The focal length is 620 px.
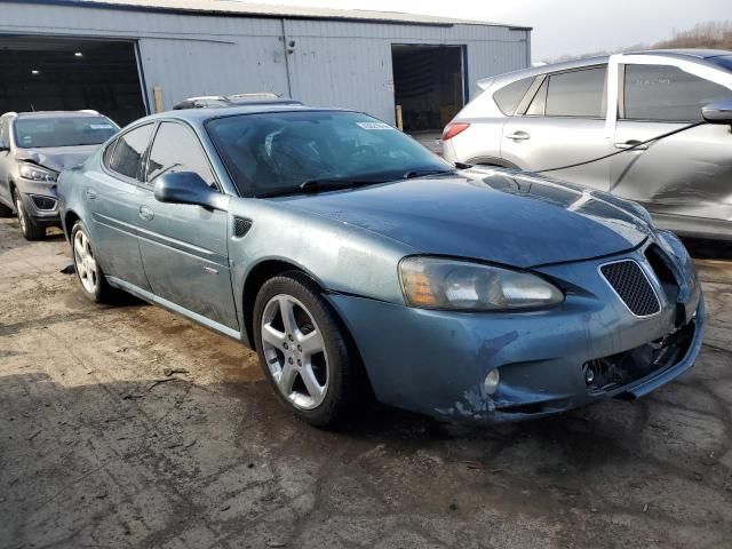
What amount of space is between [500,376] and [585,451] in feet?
1.89

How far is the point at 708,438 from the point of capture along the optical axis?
248cm

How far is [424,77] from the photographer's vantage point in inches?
1302

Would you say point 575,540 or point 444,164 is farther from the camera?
point 444,164

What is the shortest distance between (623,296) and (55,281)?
5.15m

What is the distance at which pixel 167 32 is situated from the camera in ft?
53.9

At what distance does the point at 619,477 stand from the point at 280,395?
57.8 inches

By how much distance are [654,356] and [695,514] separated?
66 centimetres

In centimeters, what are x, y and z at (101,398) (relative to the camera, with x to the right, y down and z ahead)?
(-138, 65, 324)

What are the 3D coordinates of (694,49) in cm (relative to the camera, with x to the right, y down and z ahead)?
(263, -180, 497)

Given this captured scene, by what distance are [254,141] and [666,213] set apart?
3144 mm

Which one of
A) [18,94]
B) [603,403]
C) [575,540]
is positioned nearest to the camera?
[575,540]

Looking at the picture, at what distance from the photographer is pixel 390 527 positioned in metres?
2.10

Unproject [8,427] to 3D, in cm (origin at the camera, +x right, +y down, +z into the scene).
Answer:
(-172, 74, 299)

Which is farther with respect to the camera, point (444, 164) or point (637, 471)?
point (444, 164)

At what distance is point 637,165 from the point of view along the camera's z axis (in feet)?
15.5

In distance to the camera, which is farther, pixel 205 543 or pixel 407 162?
pixel 407 162

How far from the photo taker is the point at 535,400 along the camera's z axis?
7.23 feet

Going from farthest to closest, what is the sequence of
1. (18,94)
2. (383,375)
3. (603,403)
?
(18,94) → (603,403) → (383,375)

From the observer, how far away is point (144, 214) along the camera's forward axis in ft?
12.0

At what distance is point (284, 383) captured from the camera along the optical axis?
112 inches

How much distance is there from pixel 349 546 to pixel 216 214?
171 cm

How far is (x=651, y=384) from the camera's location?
7.75 feet
